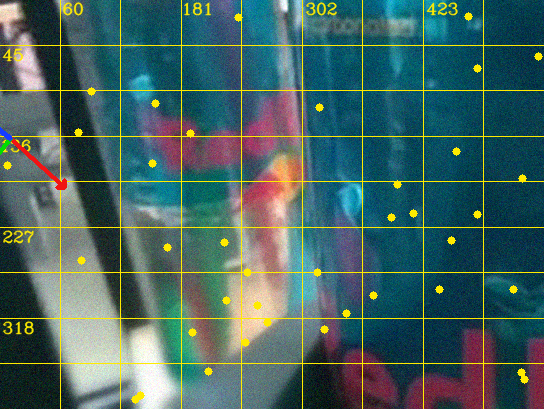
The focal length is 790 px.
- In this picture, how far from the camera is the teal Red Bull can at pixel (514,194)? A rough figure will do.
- 66 mm.
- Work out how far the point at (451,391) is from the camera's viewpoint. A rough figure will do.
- 74 mm.
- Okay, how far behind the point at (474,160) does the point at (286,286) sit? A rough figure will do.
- 147 mm.
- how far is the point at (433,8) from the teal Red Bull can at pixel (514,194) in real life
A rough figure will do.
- 17 mm.
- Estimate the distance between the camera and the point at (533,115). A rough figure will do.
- 64 mm.
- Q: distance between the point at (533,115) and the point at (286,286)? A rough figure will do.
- 153 mm.
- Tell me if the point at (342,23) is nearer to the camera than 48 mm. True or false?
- False.
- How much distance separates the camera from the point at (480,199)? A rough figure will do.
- 67 mm.
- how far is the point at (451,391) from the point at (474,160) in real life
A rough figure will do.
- 23 mm.
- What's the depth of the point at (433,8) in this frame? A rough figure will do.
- 64 mm.
